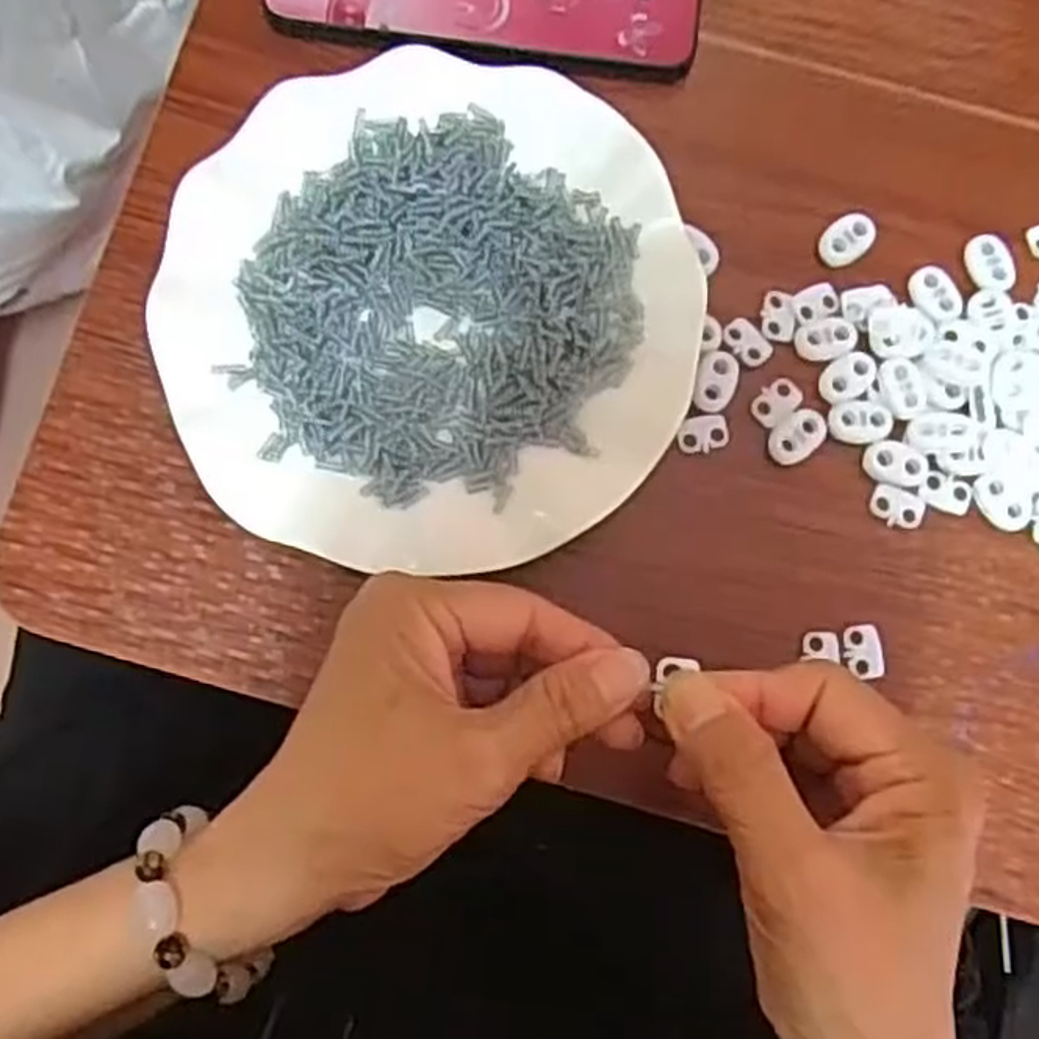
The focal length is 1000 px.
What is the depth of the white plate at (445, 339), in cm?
35.4
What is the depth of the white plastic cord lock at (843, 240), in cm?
37.4
